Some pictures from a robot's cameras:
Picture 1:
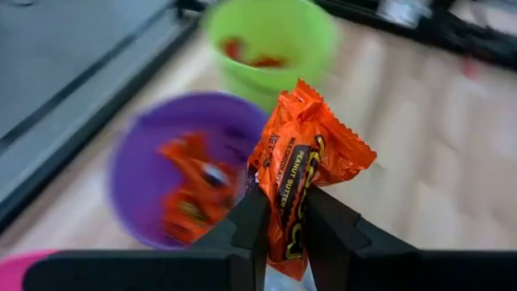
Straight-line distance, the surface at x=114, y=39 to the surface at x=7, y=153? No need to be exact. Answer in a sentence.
The segment joining the surface at x=114, y=39 and the surface at x=7, y=153 has a length of 0.90 meters.
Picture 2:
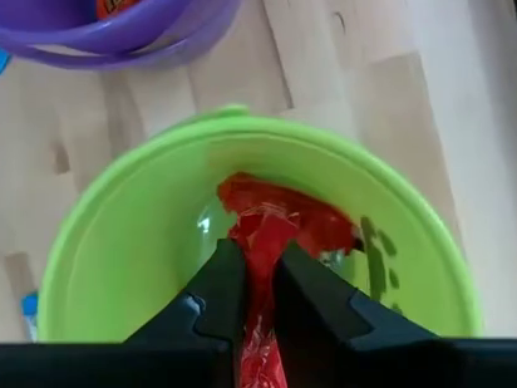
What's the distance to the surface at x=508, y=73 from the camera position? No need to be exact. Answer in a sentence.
The surface at x=508, y=73 has a depth from the camera of 0.23 meters.
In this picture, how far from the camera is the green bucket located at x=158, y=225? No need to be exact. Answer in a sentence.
In this image, the depth of the green bucket located at x=158, y=225 is roughly 0.20 meters.
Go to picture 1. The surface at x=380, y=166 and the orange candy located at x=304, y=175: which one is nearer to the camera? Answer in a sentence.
Between the surface at x=380, y=166 and the orange candy located at x=304, y=175, the lens is nearest to the orange candy located at x=304, y=175.
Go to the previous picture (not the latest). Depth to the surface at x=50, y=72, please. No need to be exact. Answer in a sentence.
Along the camera's viewing axis, the surface at x=50, y=72 is 1.57 meters out.
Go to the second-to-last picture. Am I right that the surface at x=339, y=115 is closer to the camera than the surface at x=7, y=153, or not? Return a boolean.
true
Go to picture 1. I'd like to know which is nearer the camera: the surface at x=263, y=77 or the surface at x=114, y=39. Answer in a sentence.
Between the surface at x=263, y=77 and the surface at x=114, y=39, the one closer to the camera is the surface at x=263, y=77.
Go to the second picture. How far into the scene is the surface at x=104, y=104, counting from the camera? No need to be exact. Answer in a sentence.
The surface at x=104, y=104 lies at roughly 0.25 meters from the camera.
